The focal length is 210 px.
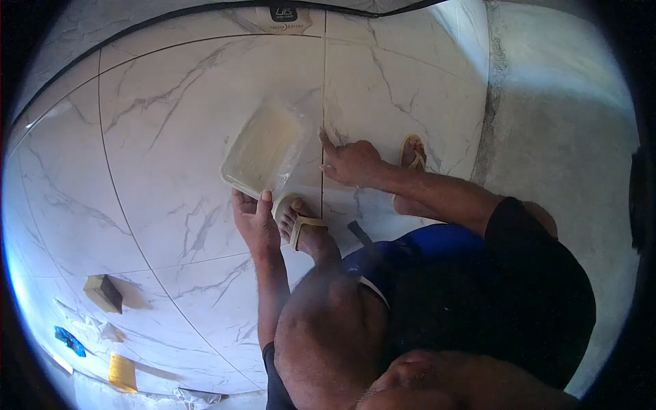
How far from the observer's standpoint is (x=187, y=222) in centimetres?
39.9

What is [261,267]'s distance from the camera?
352mm

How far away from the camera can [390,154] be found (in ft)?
1.80

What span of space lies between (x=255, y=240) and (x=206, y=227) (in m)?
0.17

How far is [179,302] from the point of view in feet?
1.55

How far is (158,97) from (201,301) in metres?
0.56

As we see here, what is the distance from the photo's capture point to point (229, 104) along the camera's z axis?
0.34m

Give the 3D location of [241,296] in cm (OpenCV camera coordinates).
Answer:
(-25.6, 29.5, 56.2)

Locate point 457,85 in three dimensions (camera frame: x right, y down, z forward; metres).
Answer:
(0.454, -0.392, 0.532)

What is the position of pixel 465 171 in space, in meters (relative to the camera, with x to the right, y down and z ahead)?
(0.607, -0.124, 0.756)

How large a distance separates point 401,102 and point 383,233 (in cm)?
40.9

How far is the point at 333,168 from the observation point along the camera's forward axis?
43.6 centimetres

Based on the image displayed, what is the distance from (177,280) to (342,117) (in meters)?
0.60

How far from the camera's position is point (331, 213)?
0.55 metres

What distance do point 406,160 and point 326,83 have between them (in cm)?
30.7

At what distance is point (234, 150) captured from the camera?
341 millimetres

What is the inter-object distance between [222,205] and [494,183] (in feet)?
3.23

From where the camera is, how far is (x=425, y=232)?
0.49 meters
